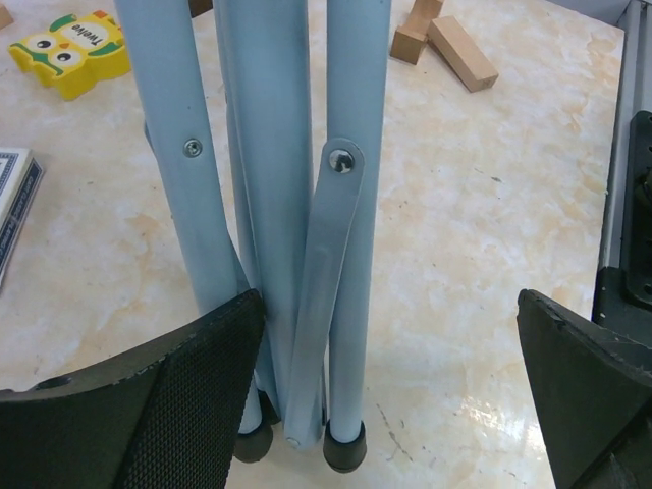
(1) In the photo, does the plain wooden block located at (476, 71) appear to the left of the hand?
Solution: No.
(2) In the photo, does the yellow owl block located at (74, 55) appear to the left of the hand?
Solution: Yes.
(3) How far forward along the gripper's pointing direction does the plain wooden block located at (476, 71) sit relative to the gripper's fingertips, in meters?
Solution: 0.269
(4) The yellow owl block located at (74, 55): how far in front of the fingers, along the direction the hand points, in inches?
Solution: 8.2
